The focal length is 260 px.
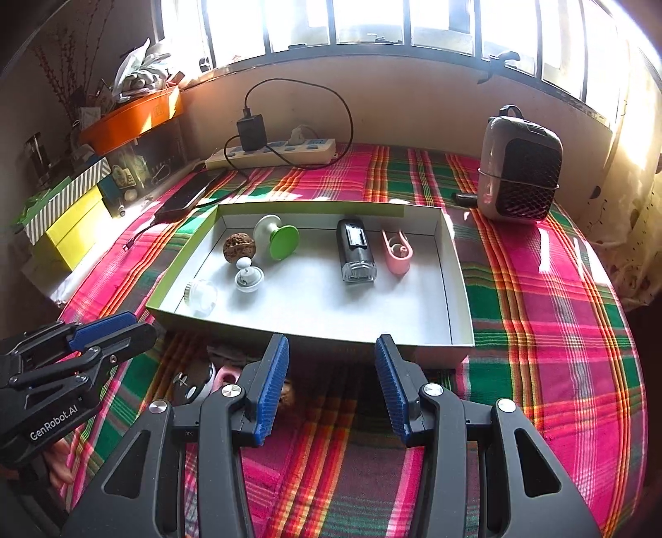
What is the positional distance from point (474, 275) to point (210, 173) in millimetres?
454

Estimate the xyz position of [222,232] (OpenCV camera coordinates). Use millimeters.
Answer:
(-124, -53, 275)

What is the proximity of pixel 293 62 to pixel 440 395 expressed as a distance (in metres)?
0.559

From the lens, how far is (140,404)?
14.3cm

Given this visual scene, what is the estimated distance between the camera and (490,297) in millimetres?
191

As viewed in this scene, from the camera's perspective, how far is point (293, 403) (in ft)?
0.490

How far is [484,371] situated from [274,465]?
6.05 inches

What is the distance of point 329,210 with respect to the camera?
24.5cm

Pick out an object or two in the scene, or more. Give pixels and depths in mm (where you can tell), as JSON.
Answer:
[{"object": "white knob", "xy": [248, 277], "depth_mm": 203}, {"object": "walnut", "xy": [239, 246], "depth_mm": 222}, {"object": "green-and-white spool", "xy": [277, 238], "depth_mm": 222}, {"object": "shallow white box tray", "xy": [352, 311], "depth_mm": 194}, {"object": "pink clip", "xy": [397, 253], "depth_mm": 225}, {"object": "orange bin", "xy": [133, 116]}]

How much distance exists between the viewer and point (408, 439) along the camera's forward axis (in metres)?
0.063

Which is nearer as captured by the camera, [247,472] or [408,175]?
[247,472]

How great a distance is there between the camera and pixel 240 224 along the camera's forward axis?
275 mm

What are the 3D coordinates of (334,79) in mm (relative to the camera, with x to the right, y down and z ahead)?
(11, -381, 382)

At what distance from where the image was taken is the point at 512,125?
18.1cm

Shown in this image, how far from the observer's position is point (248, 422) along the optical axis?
0.067 m

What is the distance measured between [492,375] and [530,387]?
3.7 cm

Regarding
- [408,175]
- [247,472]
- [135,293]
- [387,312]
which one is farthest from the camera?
[408,175]

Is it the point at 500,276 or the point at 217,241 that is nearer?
the point at 500,276
